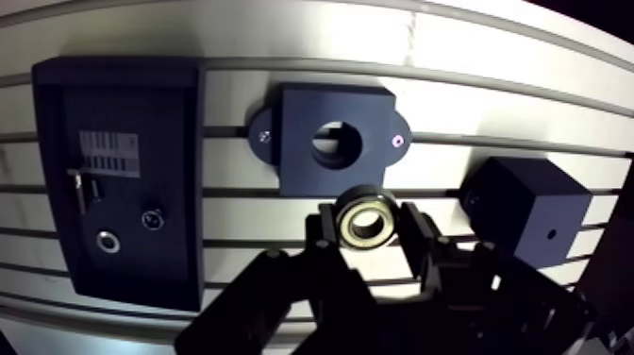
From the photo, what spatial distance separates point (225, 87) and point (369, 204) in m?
0.135

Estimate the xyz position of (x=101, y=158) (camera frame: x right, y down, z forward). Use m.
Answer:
(-0.155, -0.018, 0.248)

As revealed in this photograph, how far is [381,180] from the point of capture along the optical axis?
0.841 ft

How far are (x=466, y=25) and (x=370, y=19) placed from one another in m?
0.076

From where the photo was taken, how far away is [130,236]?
283mm

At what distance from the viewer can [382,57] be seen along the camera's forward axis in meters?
0.239

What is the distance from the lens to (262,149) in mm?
254

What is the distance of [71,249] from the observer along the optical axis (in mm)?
265

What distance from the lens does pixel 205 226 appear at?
0.291 metres

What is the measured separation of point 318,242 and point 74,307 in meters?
0.352

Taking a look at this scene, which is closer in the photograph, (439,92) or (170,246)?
(439,92)

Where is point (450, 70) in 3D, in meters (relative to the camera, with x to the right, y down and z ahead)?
(0.110, -0.083, 0.246)

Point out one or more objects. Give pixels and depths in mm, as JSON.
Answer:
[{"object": "bearing", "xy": [366, 222], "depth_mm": 183}, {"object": "tabletop", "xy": [471, 103], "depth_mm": 260}, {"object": "dark cube", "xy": [533, 212], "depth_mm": 229}, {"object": "shallow dark tray", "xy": [118, 70], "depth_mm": 198}, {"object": "housing", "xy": [302, 113], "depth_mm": 230}]

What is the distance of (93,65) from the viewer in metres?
0.197

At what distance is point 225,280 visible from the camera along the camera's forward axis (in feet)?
1.054

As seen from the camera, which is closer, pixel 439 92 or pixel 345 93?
pixel 345 93

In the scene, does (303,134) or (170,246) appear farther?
(170,246)

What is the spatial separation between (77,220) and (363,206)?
246 mm
